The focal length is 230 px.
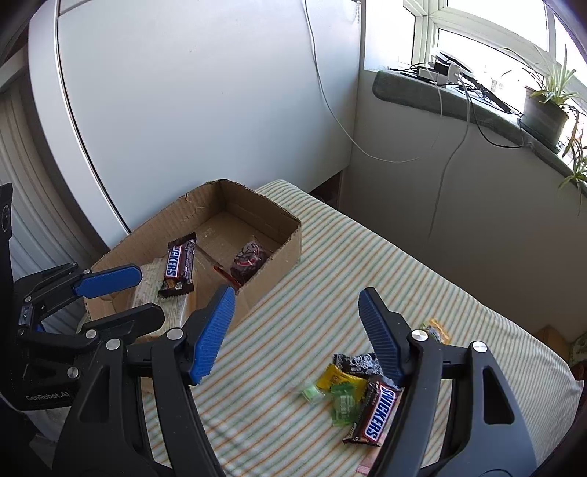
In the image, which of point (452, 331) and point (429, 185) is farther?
point (429, 185)

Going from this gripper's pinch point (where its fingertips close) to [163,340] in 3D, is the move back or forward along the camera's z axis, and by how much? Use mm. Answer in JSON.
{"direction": "back", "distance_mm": 63}

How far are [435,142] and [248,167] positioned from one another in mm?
437

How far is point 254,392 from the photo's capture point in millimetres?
174

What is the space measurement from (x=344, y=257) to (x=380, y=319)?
0.206 meters

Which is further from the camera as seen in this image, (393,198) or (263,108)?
(393,198)

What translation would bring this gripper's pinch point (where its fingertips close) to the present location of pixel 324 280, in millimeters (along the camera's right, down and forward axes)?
(34, 23, 136)

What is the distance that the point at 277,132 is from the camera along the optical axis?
1.317ft

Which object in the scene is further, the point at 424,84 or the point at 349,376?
the point at 424,84

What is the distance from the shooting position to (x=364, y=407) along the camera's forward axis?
0.496ft

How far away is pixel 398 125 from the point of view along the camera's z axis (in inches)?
19.23

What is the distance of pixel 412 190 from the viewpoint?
0.557 metres

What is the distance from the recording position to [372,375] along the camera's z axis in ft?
0.562

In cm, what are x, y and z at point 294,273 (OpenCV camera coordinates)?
(-0.1, 5.2, 27.3)

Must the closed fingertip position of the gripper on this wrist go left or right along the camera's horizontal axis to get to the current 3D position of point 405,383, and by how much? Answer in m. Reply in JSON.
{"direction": "right", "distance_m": 0.036}

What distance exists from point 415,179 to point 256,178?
0.414m

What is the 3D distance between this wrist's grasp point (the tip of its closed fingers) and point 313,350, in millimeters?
117

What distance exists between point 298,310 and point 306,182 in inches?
15.36

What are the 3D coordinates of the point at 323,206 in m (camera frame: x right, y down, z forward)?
(0.045, -0.040, 0.353)

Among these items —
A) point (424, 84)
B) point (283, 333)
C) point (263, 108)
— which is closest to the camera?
point (283, 333)

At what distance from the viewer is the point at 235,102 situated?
11.76 inches

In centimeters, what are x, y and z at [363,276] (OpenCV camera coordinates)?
(8.4, 5.6, 26.7)

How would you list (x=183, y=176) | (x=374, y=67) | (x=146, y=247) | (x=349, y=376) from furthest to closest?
(x=374, y=67) → (x=183, y=176) → (x=146, y=247) → (x=349, y=376)

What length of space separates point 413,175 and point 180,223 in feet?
1.814

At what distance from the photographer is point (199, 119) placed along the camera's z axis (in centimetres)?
27.2

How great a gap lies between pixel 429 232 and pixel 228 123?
23.15 inches

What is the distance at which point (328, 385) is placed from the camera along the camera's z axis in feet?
0.577
